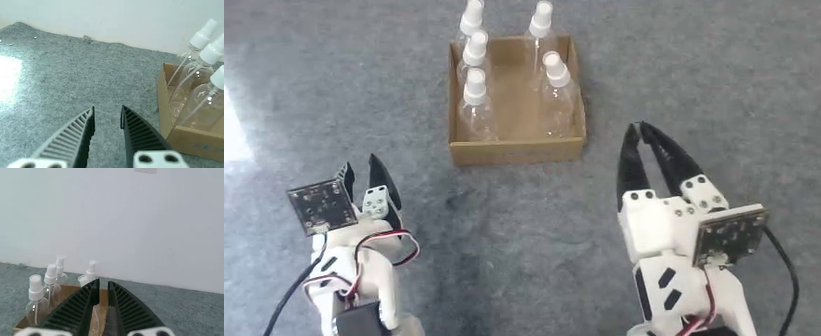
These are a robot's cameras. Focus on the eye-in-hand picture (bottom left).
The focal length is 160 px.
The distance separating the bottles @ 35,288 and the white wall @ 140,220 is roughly 36.4 cm.
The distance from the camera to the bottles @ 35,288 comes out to 27.5 cm.
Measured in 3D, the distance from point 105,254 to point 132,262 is 10.4 cm.
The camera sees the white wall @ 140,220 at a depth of 51.3 cm.
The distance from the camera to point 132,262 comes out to 56.9 cm.
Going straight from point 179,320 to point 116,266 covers 26.6 cm.
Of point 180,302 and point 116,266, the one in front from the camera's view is point 180,302.
